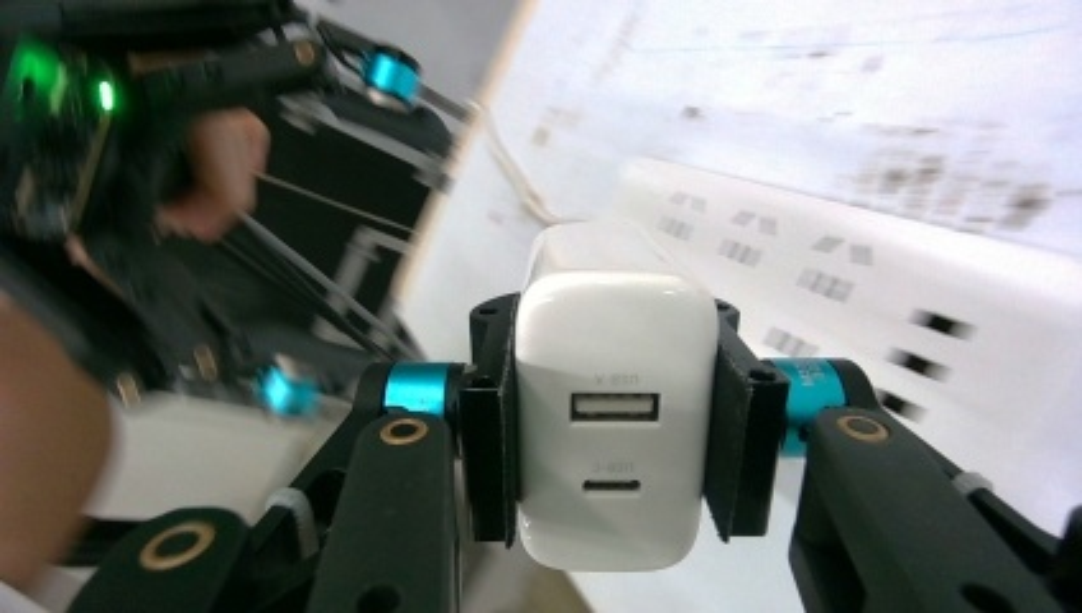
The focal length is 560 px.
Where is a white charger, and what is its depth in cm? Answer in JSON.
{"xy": [618, 317], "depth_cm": 8.1}
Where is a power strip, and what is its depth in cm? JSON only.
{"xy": [891, 292], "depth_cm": 18.0}
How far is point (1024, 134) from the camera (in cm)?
18.9
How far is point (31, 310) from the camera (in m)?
0.145
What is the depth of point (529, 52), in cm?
52.8
